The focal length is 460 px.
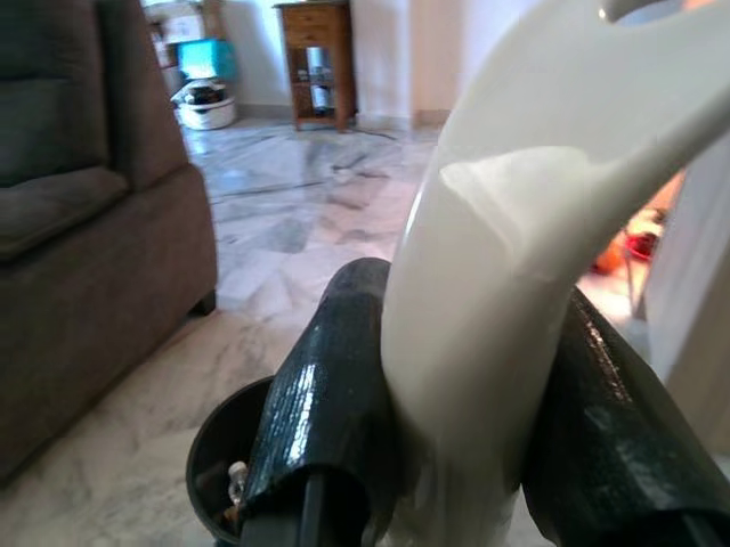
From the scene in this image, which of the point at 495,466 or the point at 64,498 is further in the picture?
the point at 64,498

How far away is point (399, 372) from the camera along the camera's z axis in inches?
2.43

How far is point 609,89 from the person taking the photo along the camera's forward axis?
6.4 centimetres

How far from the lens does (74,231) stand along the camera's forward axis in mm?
914

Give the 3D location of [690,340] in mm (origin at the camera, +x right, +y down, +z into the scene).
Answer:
(598, 135, 844)

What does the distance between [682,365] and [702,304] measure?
0.409 feet

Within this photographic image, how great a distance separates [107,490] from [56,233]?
0.53 m

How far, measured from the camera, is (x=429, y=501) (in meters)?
0.07

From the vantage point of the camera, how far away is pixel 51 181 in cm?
91.0

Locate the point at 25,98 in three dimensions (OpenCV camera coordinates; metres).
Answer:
(-0.647, -0.321, 0.887)

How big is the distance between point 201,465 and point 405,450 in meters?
0.72

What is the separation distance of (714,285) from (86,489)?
1.25 m

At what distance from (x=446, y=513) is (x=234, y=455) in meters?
0.79

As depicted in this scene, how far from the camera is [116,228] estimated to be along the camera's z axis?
0.98m

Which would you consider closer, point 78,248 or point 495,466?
point 495,466

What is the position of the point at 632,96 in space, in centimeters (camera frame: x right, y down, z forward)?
(3.6, -2.3, 6.2)

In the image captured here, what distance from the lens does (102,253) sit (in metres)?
0.96

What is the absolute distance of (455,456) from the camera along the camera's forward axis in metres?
0.06

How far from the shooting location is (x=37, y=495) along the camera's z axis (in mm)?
944

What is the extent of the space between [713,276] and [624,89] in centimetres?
93.8

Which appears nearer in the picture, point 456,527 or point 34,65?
point 456,527
